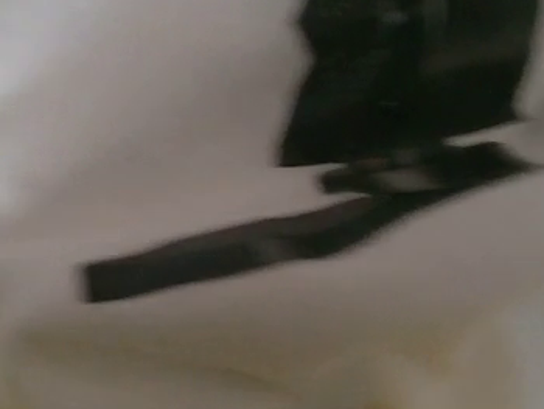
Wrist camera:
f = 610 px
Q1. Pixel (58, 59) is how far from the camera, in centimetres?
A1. 11.5 centimetres.

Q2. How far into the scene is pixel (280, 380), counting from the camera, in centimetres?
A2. 10.3 centimetres.

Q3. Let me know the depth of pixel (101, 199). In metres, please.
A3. 0.112 metres.

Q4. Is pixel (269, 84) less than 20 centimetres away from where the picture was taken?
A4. Yep.

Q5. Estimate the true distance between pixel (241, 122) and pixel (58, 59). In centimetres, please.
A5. 3.8 centimetres.

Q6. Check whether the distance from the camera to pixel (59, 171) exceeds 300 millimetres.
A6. Nope.

